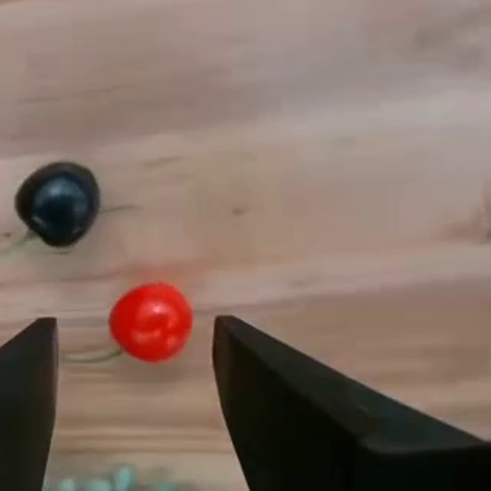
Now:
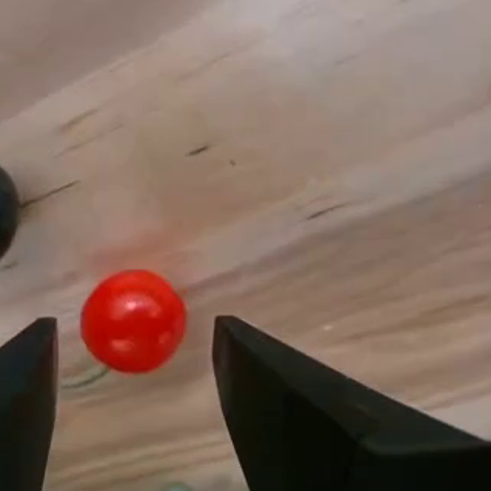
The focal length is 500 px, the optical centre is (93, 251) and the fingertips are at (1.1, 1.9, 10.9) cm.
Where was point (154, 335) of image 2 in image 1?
[165, 336]
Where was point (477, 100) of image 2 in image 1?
[431, 237]
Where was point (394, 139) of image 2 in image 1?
[369, 245]
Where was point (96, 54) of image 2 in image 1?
[190, 121]
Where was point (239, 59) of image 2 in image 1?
[286, 155]
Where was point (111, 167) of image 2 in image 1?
[170, 203]
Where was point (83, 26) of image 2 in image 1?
[189, 99]
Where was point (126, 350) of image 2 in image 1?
[143, 341]
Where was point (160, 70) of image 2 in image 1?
[229, 146]
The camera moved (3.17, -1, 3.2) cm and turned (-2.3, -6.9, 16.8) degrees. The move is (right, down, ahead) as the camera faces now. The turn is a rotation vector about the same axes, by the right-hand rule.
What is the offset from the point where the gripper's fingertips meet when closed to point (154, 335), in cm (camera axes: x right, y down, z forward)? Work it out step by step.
Match in image 1: (165, 336)
Lens distortion: small
Corrected for the turn = (165, 336) rotated by (2.3, 6.9, -16.8) degrees = (246, 284)
Shift in x = 246 - 154 = 92 px
Pixels from centre = 246 - 93 = 153 px
Depth = (focal length * move right - pixels from centre * move ahead) / shift = (500 * 3.17 - 153 * 3.2) / 92 = (1585 - 489.6) / 92 = 1095.4 / 92 = 11.9 cm
Right of the camera = (x - centre x) * depth / focal length = (154 - 93) * 11.9 / 500 = 1.5 cm
Down from the camera = (y - centre y) * depth / focal length = (335 - 251) * 11.9 / 500 = 2.0 cm
Offset = (right, down, depth) - fingertips = (1.5, 2.0, 11.9) - (1.1, 1.9, 10.9) = (0.4, 0.1, 1.0) cm
Between the fingers? maybe
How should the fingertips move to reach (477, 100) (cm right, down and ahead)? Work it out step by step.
Match in image 1: (431, 237)
Lens distortion: small
Corrected for the turn = (431, 237) rotated by (2.3, 6.9, -16.8) degrees = (504, 98)
Shift in x = 504 - 477 = 27 px
Pixels from centre = 504 - 93 = 411 px
Depth = (focal length * move right - pixels from centre * move ahead) / shift = (500 * 3.17 - 411 * 3.2) / 27 = (1585 - 1315.2) / 27 = 269.8 / 27 = 10.0 cm
Right of the camera = (x - centre x) * depth / focal length = (477 - 93) * 10.0 / 500 = 7.7 cm
Down from the camera = (y - centre y) * depth / focal length = (100 - 251) * 10.0 / 500 = -3.0 cm
Offset = (right, down, depth) - fingertips = (7.7, -3.0, 10.0) - (1.1, 1.9, 10.9) = (6.6, -4.9, -0.9) cm
Between the fingers? no
